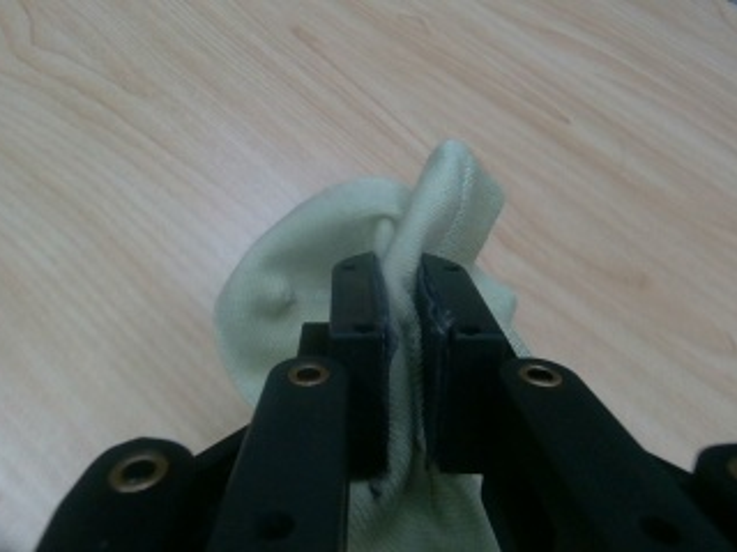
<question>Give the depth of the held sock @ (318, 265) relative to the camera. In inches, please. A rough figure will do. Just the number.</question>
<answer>5</answer>
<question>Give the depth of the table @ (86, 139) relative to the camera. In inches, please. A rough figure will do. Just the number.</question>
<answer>8</answer>
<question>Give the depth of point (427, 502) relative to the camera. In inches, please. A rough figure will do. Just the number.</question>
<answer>4</answer>
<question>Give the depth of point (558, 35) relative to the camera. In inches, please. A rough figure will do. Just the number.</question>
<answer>12</answer>
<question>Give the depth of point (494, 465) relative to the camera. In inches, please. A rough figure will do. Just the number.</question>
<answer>3</answer>
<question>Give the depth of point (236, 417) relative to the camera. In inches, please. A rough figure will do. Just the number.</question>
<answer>7</answer>
